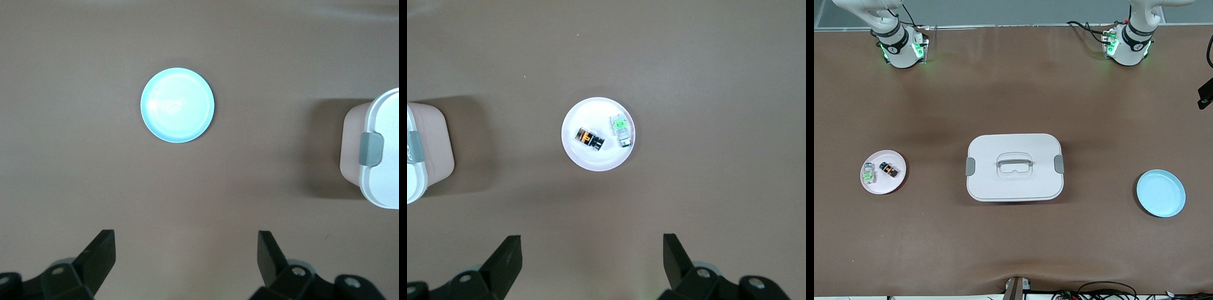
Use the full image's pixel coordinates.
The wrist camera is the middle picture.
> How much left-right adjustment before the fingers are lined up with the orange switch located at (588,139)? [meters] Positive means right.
-0.031
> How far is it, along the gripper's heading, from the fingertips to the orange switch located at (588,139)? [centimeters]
42.8
